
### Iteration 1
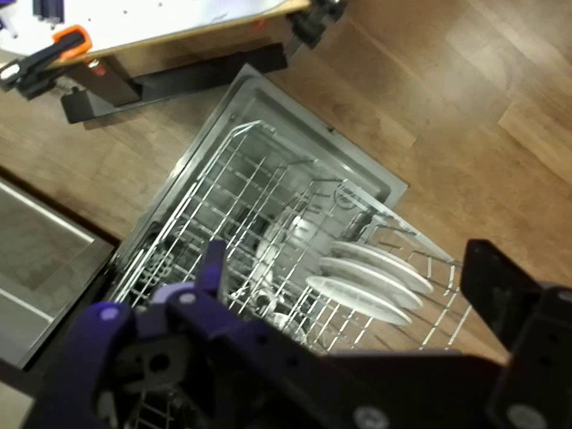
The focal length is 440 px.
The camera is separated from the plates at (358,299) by 78 centimetres.
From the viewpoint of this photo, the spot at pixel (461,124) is 155 centimetres away.
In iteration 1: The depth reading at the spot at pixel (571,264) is 172 centimetres.

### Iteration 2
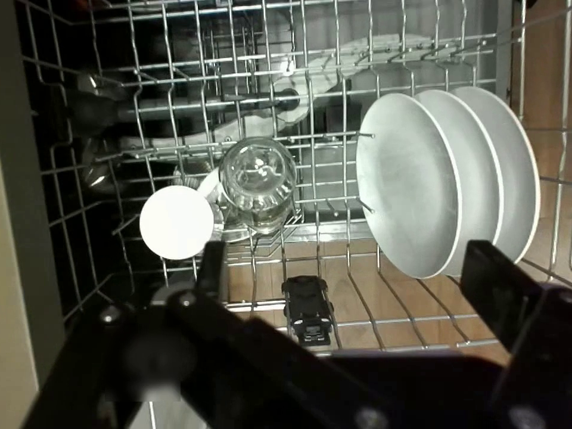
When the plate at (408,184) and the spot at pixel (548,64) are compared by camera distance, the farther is the spot at pixel (548,64).
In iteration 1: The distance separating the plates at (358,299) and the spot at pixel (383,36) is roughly 103 centimetres.
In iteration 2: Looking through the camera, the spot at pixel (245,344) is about 9 centimetres away.
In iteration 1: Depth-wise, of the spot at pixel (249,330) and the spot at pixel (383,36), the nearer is the spot at pixel (249,330).
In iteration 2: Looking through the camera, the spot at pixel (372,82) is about 58 centimetres away.
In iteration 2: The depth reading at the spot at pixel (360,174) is 57 centimetres.
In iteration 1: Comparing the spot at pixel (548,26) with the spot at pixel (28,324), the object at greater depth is the spot at pixel (548,26).
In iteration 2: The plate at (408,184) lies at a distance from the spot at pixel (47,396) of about 44 centimetres.
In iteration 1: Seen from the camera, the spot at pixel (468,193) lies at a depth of 159 centimetres.
